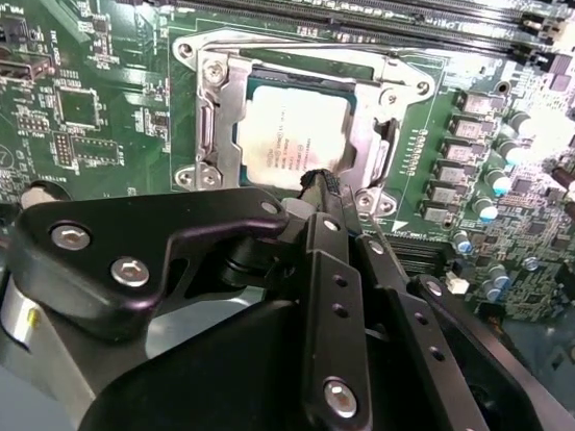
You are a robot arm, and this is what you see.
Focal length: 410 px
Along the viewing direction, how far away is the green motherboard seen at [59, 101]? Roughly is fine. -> 0.18 meters
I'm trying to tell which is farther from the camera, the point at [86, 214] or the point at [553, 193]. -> the point at [553, 193]
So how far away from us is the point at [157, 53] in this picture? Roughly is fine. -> 0.16 meters
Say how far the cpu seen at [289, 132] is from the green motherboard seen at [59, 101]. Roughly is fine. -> 0.10 meters
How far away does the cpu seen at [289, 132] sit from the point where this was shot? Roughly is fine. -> 0.17 meters
